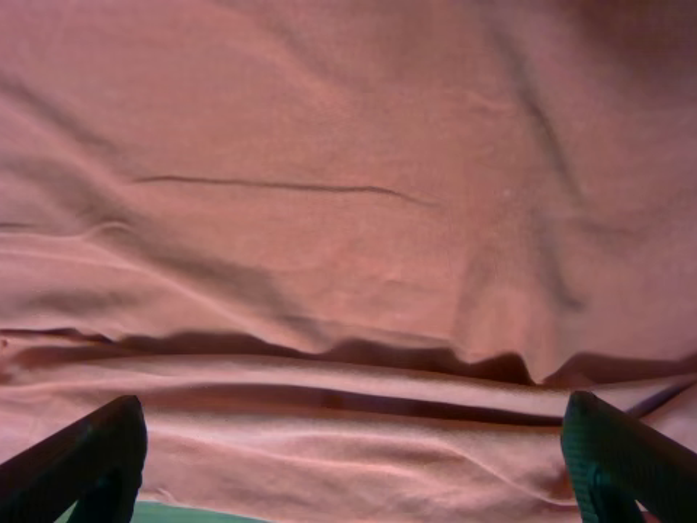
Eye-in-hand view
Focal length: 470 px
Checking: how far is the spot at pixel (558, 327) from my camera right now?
The spot at pixel (558, 327) sits about 19.7 cm away.
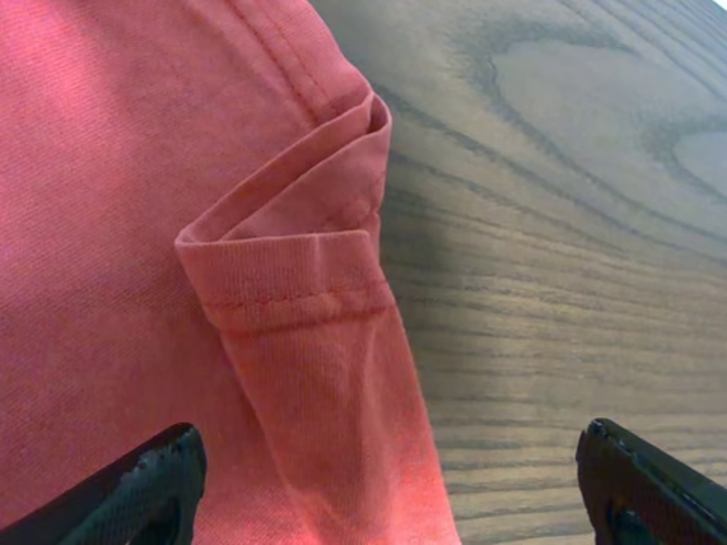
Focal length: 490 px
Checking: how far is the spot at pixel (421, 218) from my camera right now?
The spot at pixel (421, 218) sits about 14.8 cm away.
